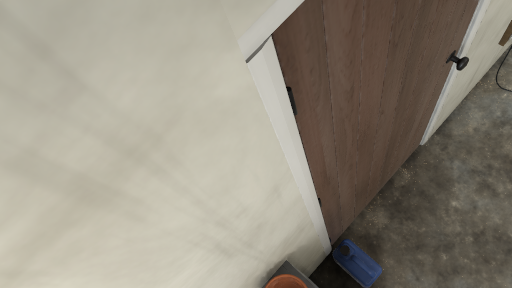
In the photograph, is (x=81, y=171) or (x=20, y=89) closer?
(x=20, y=89)

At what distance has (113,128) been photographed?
1.380 feet

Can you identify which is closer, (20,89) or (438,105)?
(20,89)

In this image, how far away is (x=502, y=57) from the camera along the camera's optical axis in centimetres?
255.9

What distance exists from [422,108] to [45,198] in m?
1.64

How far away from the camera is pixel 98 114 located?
0.39 metres

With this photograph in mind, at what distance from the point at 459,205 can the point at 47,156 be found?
2341mm

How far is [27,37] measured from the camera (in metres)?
0.30

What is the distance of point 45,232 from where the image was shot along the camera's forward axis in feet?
1.45

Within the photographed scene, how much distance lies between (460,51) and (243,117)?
1.29 metres

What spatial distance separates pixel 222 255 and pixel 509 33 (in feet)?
6.11

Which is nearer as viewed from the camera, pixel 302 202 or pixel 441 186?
pixel 302 202

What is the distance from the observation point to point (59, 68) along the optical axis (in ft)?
1.09

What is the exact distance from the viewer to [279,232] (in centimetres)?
119.7

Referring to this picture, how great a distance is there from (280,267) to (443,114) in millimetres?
1345

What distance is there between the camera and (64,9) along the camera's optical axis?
0.30 m

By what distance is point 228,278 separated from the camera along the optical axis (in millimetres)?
1098

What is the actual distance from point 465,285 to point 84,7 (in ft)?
7.70

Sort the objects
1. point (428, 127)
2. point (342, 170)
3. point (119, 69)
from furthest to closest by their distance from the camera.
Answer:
point (428, 127) → point (342, 170) → point (119, 69)

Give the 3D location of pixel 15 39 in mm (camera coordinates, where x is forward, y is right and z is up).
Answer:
(292, -166, 72)

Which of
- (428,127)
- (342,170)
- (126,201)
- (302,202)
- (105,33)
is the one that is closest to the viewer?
(105,33)

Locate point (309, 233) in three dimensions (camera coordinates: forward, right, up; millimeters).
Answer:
(1545, 195, -327)

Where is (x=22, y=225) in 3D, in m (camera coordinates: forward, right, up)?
(0.411, -0.227, -0.079)
